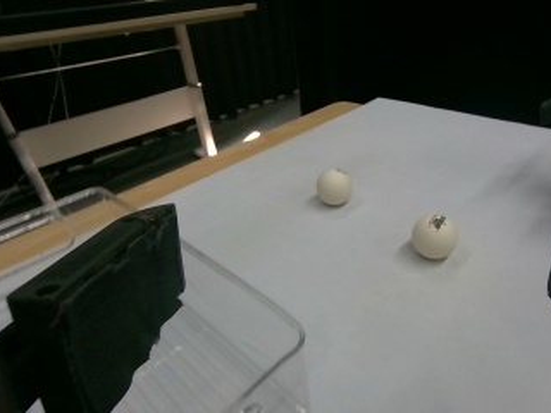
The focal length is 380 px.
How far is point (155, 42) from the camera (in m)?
1.89
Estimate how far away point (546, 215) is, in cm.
38.8
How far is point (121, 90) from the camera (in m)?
1.89
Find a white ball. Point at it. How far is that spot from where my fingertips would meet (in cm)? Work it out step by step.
Where the fingertips would meet: pixel (362, 231), depth ≈ 11.4 cm
White ball: pixel (436, 228), depth ≈ 32.0 cm
Ahead = object depth - fingertip depth = 32.0 - 11.4 = 20.6 cm
Right of the fingertips ≈ 8.1 cm
Down from the fingertips ≈ 1.1 cm
Total distance = √(ahead² + right² + down²) = √(20.6² + 8.1² + 1.1²) = 22.2 cm
